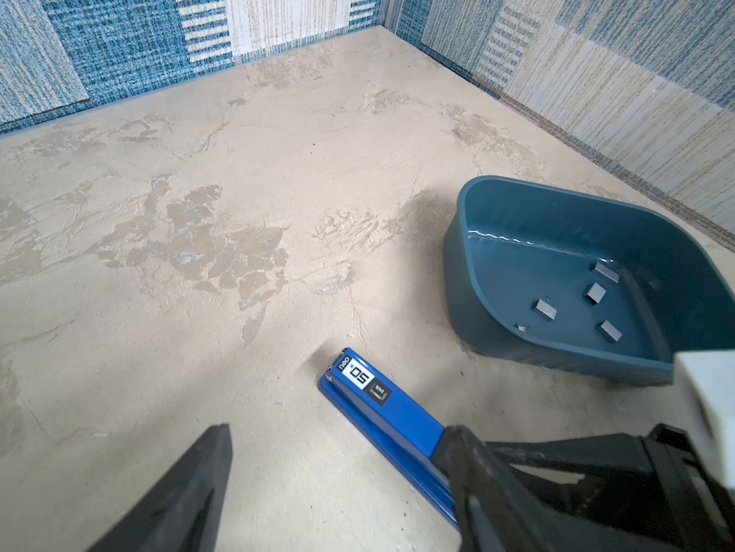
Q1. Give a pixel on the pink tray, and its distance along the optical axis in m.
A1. pink tray not found

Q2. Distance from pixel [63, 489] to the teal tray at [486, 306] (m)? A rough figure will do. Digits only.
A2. 0.30

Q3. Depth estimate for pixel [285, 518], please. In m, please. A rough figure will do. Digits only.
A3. 0.20

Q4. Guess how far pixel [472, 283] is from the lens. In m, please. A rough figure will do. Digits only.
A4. 0.24

